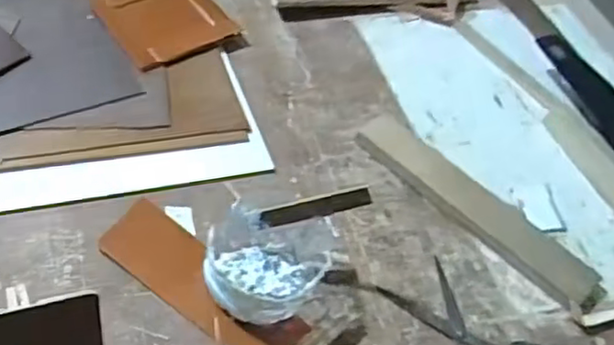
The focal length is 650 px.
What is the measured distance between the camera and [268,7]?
2.460 ft

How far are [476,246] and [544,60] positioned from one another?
266mm

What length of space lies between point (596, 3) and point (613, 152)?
0.883 feet

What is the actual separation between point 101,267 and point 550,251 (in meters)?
0.378

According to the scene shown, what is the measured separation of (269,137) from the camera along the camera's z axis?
2.119 feet

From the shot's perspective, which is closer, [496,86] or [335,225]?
[335,225]

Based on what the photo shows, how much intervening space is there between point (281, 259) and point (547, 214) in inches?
10.18

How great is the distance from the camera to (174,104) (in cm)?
63.1

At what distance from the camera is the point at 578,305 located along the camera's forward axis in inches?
23.57

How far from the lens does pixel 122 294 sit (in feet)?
1.662

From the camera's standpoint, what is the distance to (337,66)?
729 millimetres

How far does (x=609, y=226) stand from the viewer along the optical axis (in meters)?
0.671

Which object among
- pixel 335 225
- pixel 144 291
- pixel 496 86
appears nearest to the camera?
pixel 144 291

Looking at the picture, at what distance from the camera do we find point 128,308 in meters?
0.502

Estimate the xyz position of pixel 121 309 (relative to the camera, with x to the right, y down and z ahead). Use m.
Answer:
(-0.147, 0.109, 0.500)

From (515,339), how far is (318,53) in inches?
13.30

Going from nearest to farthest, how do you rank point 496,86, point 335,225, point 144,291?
point 144,291 < point 335,225 < point 496,86

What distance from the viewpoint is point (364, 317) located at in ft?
1.827

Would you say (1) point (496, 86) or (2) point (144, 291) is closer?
(2) point (144, 291)

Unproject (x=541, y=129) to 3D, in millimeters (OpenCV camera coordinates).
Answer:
(223, -45, 726)

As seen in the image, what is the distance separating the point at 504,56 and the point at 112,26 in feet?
1.434

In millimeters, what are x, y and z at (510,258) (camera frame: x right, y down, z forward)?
(165, 72, 623)
